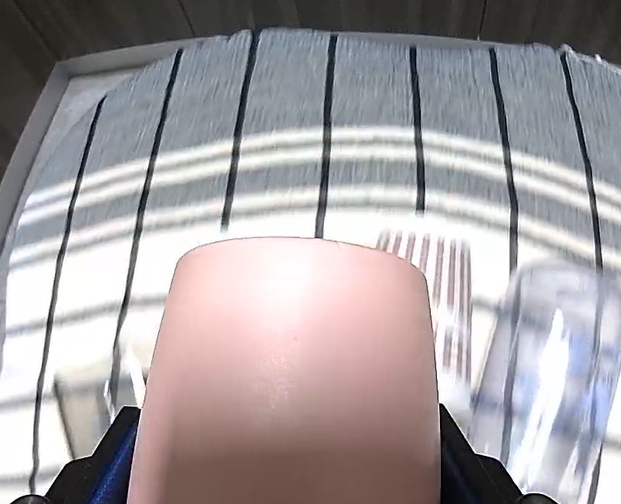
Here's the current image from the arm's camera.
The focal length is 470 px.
[request] At which pixel can you see a pink cup, and how far away, in centimeters?
[reply] x=283, y=478, 6.8 centimetres
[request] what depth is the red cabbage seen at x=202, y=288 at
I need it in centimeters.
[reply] Red cabbage not visible
[request] What distance separates point x=524, y=237 from point x=478, y=138 in centimeters?
[reply] 7.6
[request] Quick one: depth of point x=500, y=10 in centimeters?
[reply] 76.3
[request] What depth would a depth sensor at the camera report for the striped cloth seen at x=352, y=165 in centimeters?
[reply] 30.3
